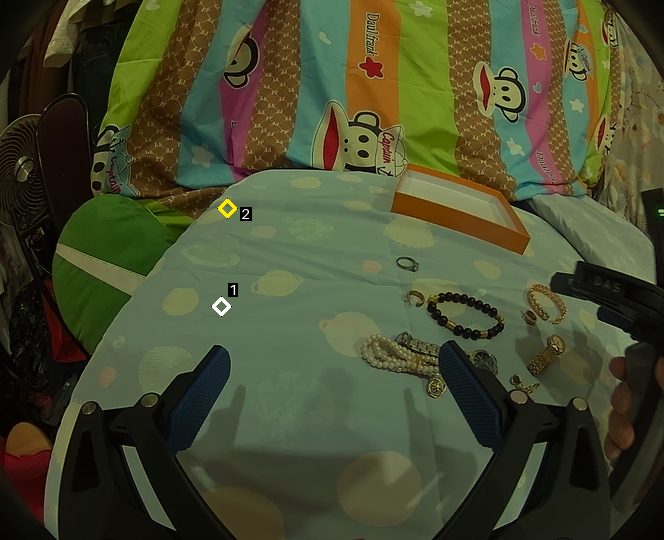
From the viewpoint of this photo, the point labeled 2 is 320mm away.
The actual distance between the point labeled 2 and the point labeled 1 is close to 177mm.
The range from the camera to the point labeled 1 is 193mm.
